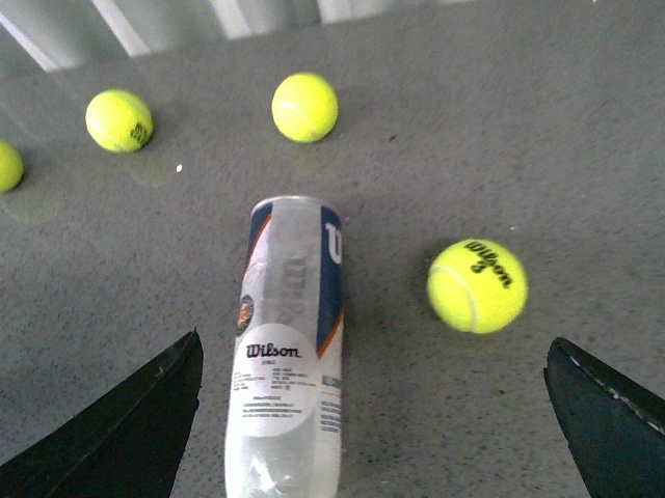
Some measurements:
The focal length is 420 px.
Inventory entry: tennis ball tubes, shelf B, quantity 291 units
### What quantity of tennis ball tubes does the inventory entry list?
291 units

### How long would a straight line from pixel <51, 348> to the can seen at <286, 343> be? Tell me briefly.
The Euclidean distance from pixel <51, 348> to the can seen at <286, 343> measures 0.267 m.

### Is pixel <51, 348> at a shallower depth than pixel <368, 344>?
No

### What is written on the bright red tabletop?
The tabletop is not bright red but dark grey, and no writing can be seen on its surface.

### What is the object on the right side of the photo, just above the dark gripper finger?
It is a yellow-green tennis ball.

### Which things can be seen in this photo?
Four tennis balls, a Wilson tube-shaped container and two dark gripper fingers are in view on a dark grey surface.

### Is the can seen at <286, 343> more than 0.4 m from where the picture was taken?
No

